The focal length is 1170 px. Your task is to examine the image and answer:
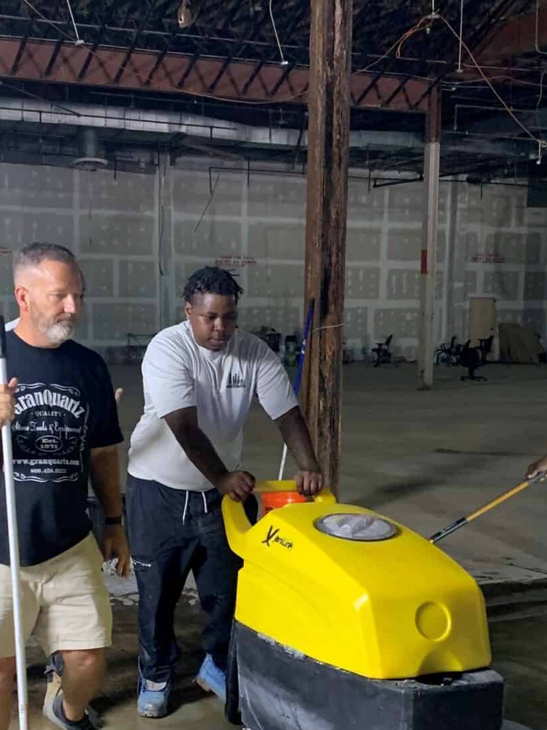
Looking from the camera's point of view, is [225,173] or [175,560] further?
[225,173]

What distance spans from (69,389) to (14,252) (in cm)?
1866

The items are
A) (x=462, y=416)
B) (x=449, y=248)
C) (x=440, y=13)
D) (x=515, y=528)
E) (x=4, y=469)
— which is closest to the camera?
(x=4, y=469)

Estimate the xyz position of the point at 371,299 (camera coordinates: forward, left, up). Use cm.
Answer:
(2391, -193, 126)

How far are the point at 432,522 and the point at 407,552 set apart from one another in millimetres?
4687

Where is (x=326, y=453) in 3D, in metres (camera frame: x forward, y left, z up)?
(6.02, -0.27, -0.46)

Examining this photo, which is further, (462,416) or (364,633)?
(462,416)

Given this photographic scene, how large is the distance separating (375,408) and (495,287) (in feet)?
38.3

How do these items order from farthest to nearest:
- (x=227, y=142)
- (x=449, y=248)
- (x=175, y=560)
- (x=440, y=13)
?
(x=449, y=248) > (x=227, y=142) > (x=440, y=13) > (x=175, y=560)

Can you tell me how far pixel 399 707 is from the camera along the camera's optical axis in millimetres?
2362

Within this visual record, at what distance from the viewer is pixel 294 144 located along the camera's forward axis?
2010 centimetres

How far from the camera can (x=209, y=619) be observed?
3.74 m

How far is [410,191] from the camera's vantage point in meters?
24.3

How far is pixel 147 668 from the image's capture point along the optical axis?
3726 mm

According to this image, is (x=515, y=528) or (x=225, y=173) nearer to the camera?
(x=515, y=528)

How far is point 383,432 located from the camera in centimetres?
1190

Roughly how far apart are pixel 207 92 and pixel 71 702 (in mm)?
15281

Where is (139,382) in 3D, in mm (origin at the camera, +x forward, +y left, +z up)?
(17991, 2063, -286)

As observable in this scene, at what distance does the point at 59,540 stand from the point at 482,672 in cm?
115

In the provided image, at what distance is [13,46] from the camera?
16.5 m

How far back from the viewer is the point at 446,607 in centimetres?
247

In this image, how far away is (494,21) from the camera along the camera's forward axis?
16942 mm

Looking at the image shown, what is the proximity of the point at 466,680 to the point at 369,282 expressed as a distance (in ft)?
70.9
